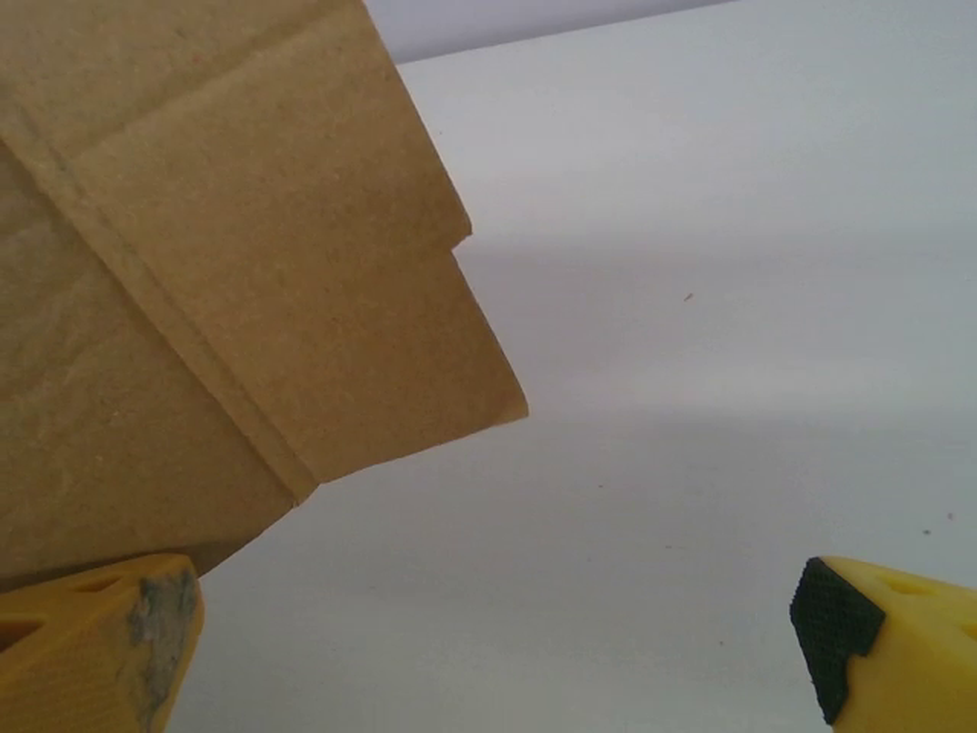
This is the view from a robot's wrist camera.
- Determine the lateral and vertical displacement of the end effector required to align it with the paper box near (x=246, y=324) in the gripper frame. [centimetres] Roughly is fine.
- It's 4 cm to the left and 4 cm up.
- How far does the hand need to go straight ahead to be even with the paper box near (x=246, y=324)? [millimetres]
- 14 mm or so.
